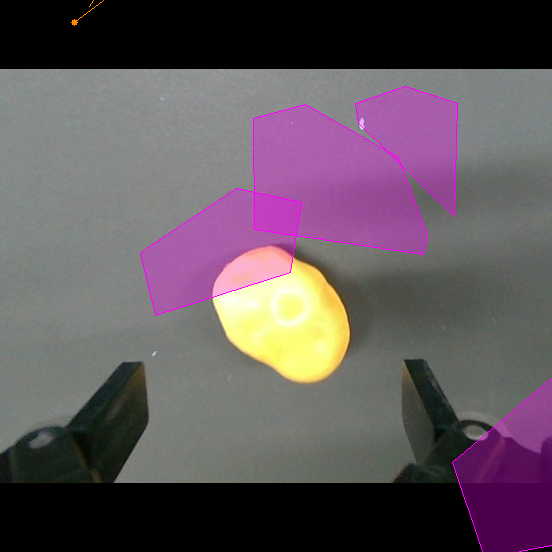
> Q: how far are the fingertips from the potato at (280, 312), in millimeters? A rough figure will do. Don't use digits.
One hundred twelve millimetres.
